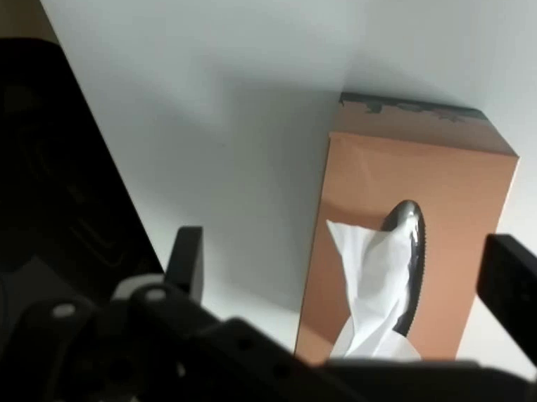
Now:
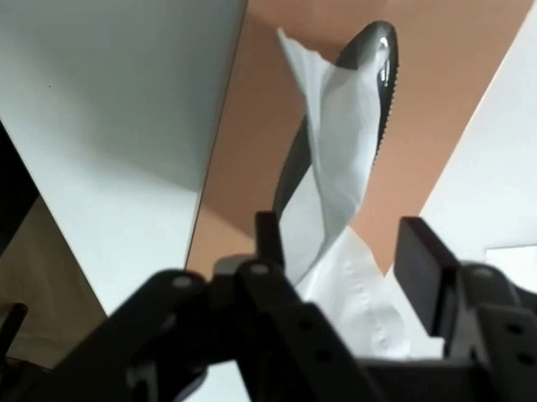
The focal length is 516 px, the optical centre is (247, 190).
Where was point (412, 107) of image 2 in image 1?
[443, 253]
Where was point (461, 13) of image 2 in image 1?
[463, 192]
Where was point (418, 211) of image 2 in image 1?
[464, 328]
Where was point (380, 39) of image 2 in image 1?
[409, 211]
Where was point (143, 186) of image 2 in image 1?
[261, 310]
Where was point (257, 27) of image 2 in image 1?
[328, 208]
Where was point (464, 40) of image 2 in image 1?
[470, 208]
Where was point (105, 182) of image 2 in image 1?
[233, 307]
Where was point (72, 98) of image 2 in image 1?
[210, 245]
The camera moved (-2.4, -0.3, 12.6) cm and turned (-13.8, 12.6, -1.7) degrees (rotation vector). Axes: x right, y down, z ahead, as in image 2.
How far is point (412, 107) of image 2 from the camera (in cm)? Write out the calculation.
In image 1: (443, 253)
Lens distortion: small
With the camera's turn undone = (443, 253) rotated by (13.8, -12.6, 1.7) degrees = (321, 131)
Disparity in x = 321 − 412 = -91 px
Pixels from centre = 321 − 247 = 74 px
Depth = (focal length × move right − pixels from centre × move ahead) ÷ disparity = (516 × (-2.4) − 74 × 12.6) ÷ (-91) = (-1238.4 − 932.4) ÷ (-91) = -2170.8 ÷ (-91) = 23.9 cm
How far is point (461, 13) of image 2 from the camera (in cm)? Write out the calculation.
In image 1: (463, 192)
Lens distortion: small
With the camera's turn undone = (463, 192) rotated by (13.8, -12.6, 1.7) degrees = (344, 73)
Disparity in x = 344 − 461 = -117 px
Pixels from centre = 344 − 247 = 97 px
Depth = (focal length × move right − pixels from centre × move ahead) ÷ disparity = (516 × (-2.4) − 97 × 12.6) ÷ (-117) = (-1238.4 − 1222.2) ÷ (-117) = -2460.6 ÷ (-117) = 21.0 cm
